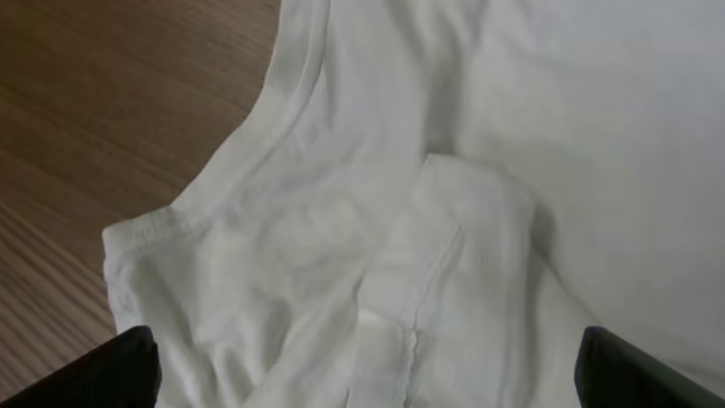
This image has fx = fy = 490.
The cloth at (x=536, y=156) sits 4.9 inches from the gripper's fingertips.
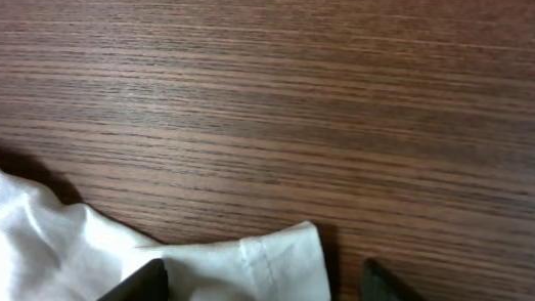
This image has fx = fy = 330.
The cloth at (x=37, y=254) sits 3.0 inches from the gripper's fingertips.
